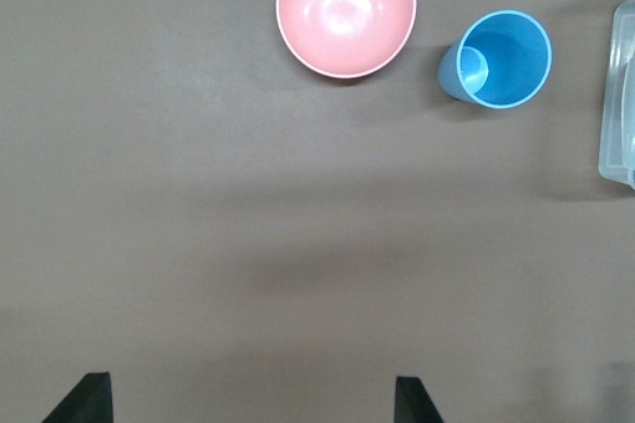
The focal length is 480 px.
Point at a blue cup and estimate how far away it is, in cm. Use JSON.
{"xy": [501, 60], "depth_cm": 48.8}
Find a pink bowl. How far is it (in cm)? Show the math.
Pixel: (344, 1)
Edges: (275, 4), (416, 4)
Apparent span = 416 - 275 = 141 px
Physical span ≈ 13.6 cm
Depth = focal length · physical span / apparent span = 480 · 13.6 / 141 = 46.3 cm
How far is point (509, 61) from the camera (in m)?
0.473
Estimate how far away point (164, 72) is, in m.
0.526
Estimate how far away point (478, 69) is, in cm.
51.6
